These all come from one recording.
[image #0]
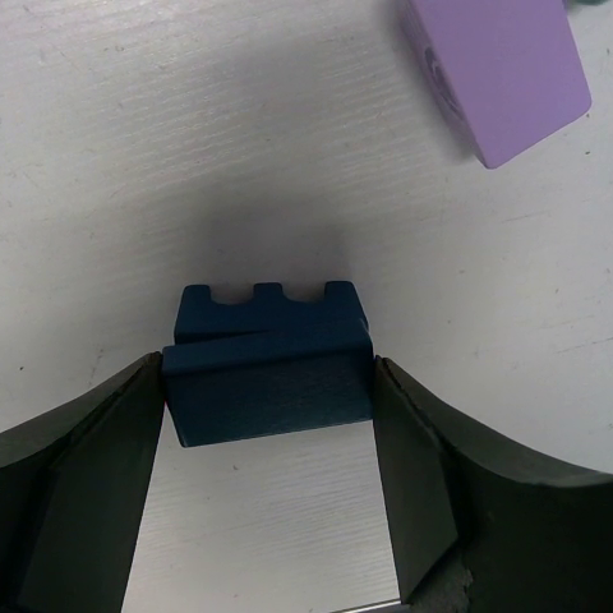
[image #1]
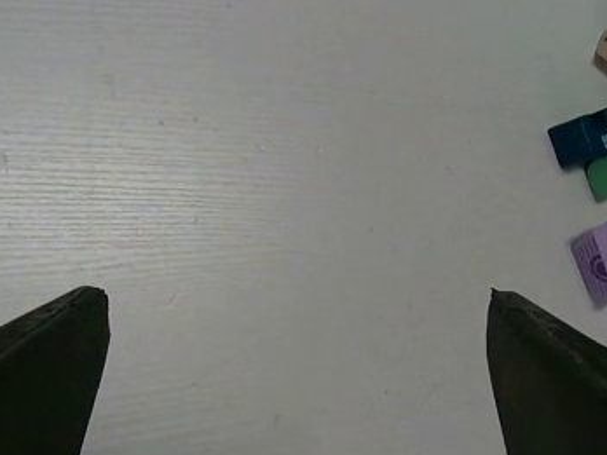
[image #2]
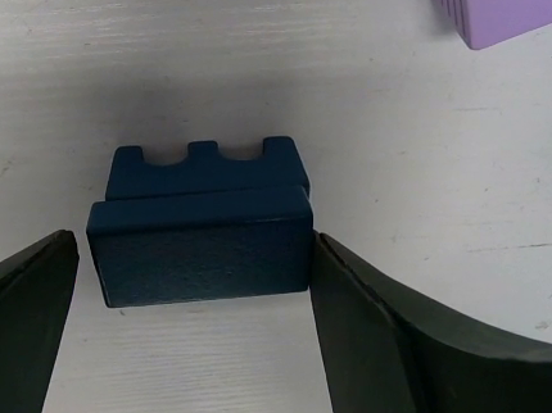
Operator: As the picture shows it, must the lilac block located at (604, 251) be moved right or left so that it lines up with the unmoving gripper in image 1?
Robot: left
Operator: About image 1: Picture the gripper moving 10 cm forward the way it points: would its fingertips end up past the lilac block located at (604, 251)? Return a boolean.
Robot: False
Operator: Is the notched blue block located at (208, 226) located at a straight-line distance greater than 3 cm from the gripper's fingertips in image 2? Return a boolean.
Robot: False
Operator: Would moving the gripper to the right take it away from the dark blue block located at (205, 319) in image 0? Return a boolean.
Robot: True
